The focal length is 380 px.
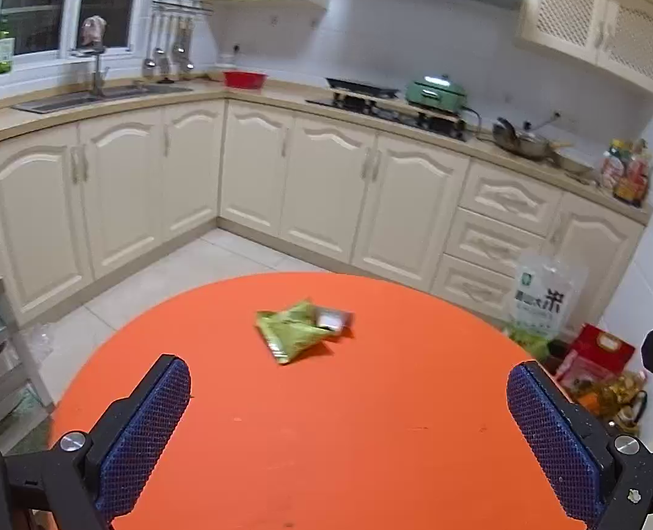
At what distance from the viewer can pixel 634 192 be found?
3.682 feet

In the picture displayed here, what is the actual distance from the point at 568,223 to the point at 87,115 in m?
1.776

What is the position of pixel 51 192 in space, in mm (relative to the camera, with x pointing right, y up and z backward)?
(-895, 219, -1008)

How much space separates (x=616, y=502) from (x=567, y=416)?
0.031 m

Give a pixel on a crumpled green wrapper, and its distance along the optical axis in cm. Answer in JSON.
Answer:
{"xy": [298, 331], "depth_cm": 34.7}

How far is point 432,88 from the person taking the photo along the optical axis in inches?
61.87

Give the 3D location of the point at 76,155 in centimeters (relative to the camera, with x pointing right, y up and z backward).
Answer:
(-82.4, 34.4, -104.0)

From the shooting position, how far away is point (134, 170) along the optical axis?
1.265 metres

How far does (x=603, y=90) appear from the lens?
55.67 inches

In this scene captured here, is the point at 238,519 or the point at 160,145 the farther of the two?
the point at 160,145

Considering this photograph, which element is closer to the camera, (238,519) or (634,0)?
(238,519)

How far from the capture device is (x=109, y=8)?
4.467 feet

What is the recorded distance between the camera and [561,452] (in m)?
0.072

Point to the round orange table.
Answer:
(346, 468)

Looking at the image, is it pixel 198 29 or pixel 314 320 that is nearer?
pixel 314 320

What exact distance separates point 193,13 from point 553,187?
1997mm

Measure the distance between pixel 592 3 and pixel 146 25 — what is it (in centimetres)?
211.5

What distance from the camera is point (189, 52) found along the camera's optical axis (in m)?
1.797

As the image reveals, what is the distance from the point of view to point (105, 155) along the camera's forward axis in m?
1.136
